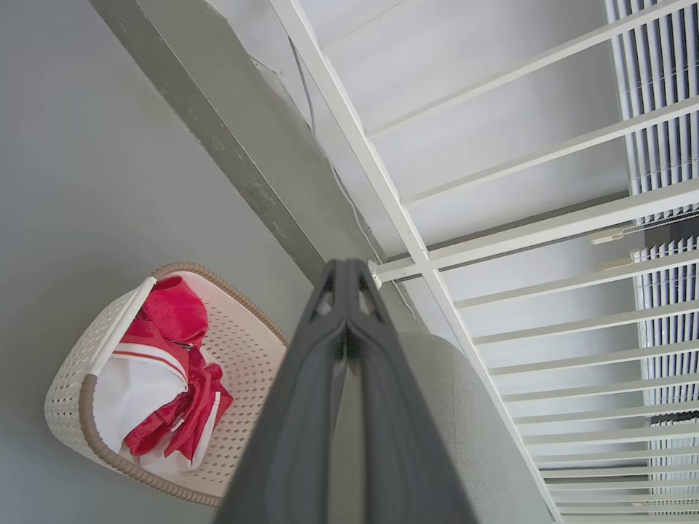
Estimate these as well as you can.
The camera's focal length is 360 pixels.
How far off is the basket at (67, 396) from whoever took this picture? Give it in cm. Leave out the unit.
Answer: 32.0
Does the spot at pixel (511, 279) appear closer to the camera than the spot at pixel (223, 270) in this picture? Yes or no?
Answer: No
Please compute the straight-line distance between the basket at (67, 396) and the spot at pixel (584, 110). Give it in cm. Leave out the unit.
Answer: 114.8
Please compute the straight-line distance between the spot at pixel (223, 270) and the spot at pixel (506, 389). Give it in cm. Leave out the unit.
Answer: 116.1
